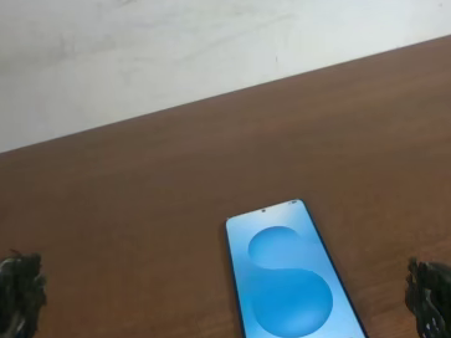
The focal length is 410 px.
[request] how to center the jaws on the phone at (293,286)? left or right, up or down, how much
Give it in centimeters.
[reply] 4.4 centimeters right and 15.5 centimeters down
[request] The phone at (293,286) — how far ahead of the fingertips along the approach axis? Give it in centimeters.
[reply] 14.6 centimeters
